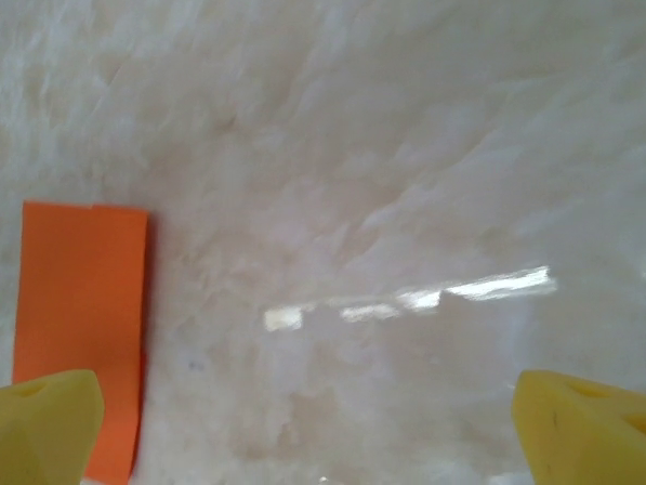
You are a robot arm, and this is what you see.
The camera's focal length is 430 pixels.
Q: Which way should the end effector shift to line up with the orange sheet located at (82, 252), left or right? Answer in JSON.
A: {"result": "left"}
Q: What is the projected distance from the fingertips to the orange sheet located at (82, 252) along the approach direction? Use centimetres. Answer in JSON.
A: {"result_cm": 19.4}
